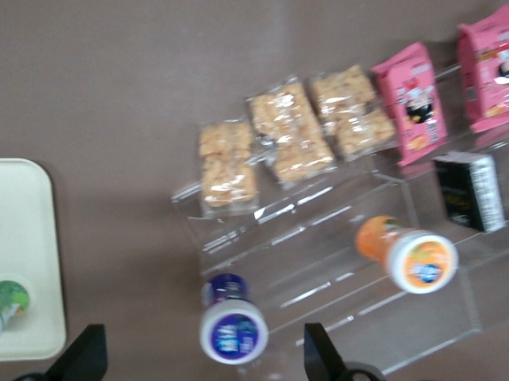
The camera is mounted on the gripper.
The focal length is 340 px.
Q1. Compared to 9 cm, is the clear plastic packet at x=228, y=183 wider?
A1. No.

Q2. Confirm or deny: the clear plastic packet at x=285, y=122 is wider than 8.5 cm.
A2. No.

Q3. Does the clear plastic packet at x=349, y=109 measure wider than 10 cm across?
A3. No.

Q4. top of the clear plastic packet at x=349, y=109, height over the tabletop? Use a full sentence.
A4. The top of the clear plastic packet at x=349, y=109 is 5.9 cm above the tabletop.

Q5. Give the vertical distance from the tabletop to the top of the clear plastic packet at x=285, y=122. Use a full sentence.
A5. Measured up from the tabletop, the highest point of the clear plastic packet at x=285, y=122 is at 5.6 cm.

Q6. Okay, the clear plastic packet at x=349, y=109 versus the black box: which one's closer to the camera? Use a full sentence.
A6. Between the clear plastic packet at x=349, y=109 and the black box, the lens is nearest to the black box.

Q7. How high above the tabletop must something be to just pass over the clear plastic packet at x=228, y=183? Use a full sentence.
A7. Measured up from the tabletop, the highest point of the clear plastic packet at x=228, y=183 is at 5.9 cm.

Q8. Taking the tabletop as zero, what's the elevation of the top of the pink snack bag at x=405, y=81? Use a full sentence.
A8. The top of the pink snack bag at x=405, y=81 is 6.7 cm above the tabletop.

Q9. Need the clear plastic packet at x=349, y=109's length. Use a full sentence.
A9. Taking its longest dimension, the clear plastic packet at x=349, y=109 measures about 10.4 cm.

